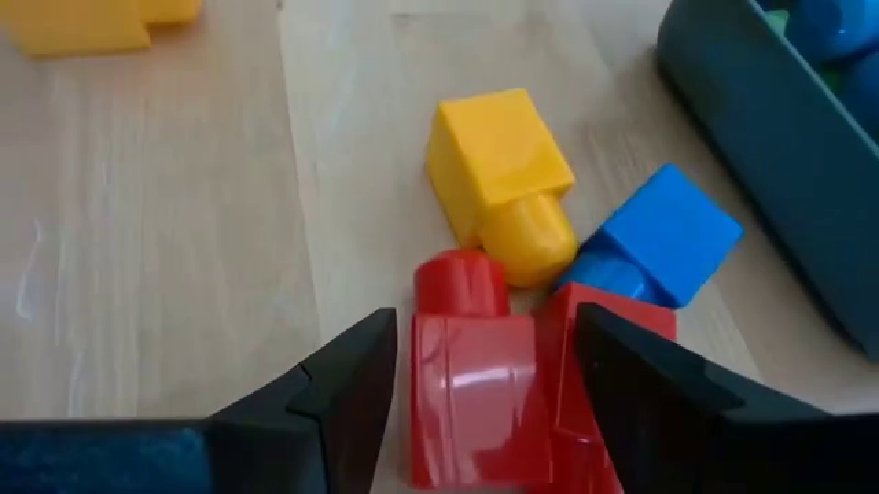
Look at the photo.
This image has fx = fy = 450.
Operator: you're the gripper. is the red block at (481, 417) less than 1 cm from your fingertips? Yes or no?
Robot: No.
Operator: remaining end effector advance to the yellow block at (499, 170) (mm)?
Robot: 28 mm.
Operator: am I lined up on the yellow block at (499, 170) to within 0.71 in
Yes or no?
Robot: No.
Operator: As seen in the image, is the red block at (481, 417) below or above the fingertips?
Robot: Below.
